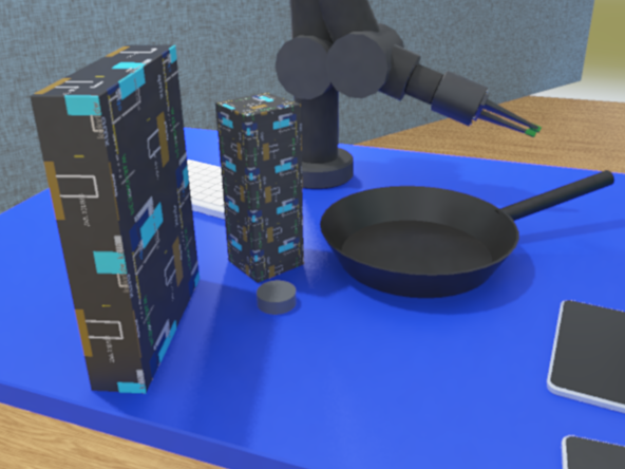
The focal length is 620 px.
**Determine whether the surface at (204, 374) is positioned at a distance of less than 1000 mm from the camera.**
yes

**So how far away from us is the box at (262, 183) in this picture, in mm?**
680 mm

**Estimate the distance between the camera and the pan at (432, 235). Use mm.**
822 mm

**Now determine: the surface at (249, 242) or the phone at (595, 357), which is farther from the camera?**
the surface at (249, 242)

